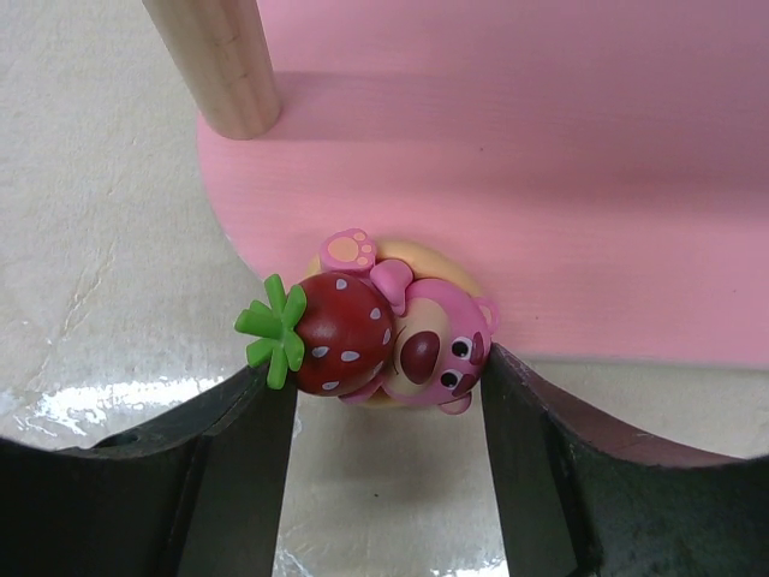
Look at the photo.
Q: how far are the fingertips from the wooden post? Use inches. Round it. Approx. 4 inches.
depth from camera for the small rounded figurine near <388, 325>
Use inches. Round it. Approx. 5 inches.
